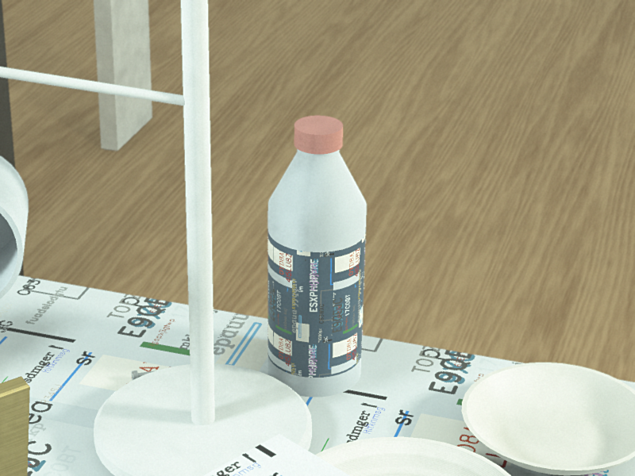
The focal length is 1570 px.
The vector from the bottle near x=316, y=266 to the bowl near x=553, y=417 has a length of 18.1 centimeters.
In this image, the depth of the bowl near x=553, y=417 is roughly 100.3 centimeters.
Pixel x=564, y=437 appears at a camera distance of 98.3 centimeters.
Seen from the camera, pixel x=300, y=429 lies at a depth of 96.9 centimeters.
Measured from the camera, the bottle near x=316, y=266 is 98.2 centimeters away.
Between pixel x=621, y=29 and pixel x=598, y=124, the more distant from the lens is pixel x=621, y=29.
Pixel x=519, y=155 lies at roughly 283.6 centimeters from the camera.
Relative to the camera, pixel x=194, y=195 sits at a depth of 89.9 centimeters.
